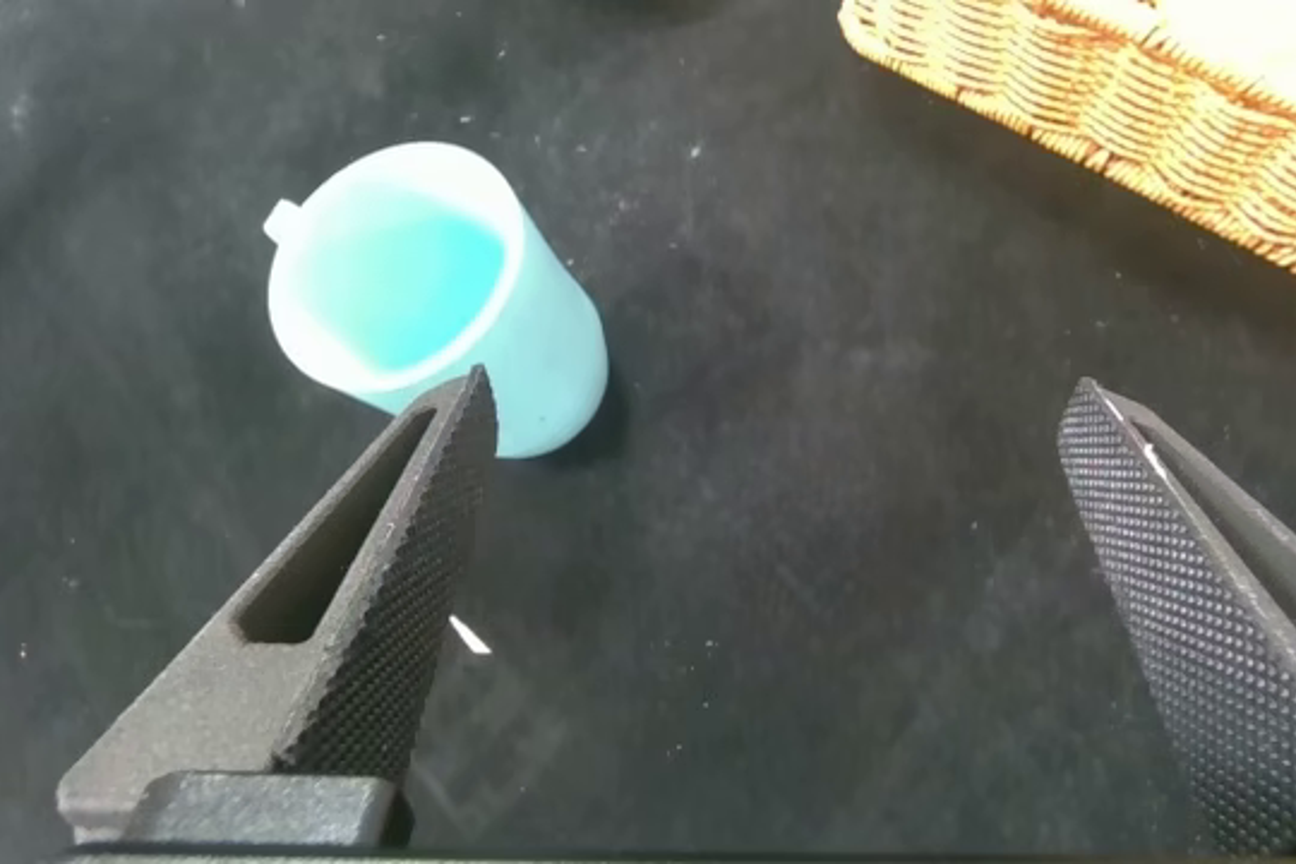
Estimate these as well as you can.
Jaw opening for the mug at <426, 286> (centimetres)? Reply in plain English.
The width of the mug at <426, 286> is 7.2 cm.
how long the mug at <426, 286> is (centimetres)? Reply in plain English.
The actual length of the mug at <426, 286> is close to 10.9 cm.
